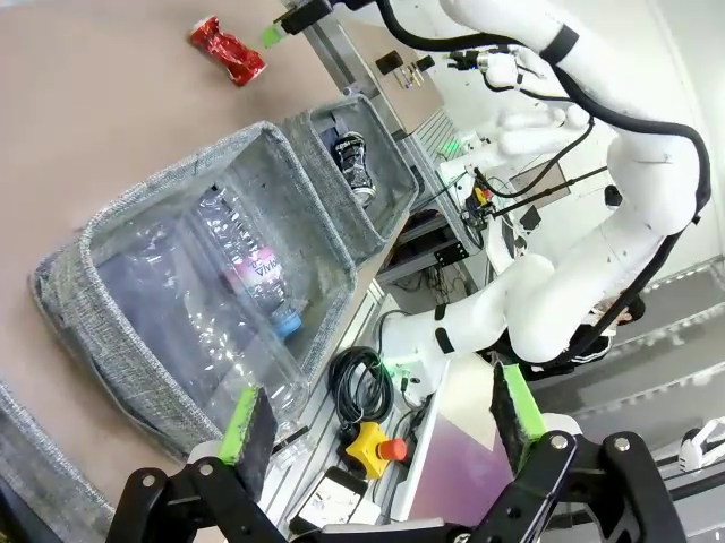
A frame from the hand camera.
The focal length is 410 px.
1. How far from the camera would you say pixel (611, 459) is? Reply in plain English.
The camera is separated from pixel (611, 459) by 82 millimetres.
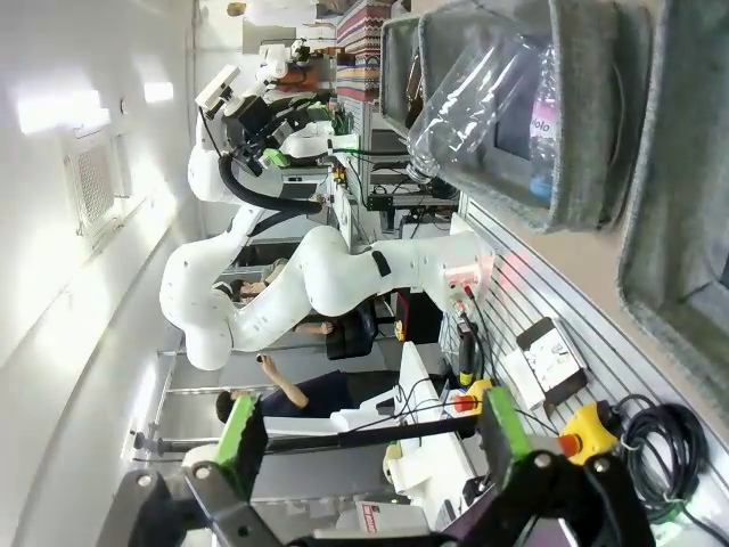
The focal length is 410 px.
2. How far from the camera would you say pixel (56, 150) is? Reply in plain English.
The camera is separated from pixel (56, 150) by 1911 millimetres.
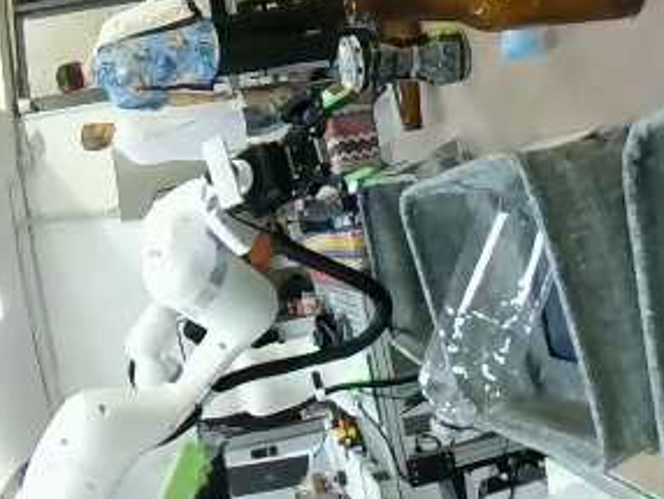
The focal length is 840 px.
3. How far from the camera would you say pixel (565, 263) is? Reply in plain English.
The camera is separated from pixel (565, 263) by 479 millimetres.
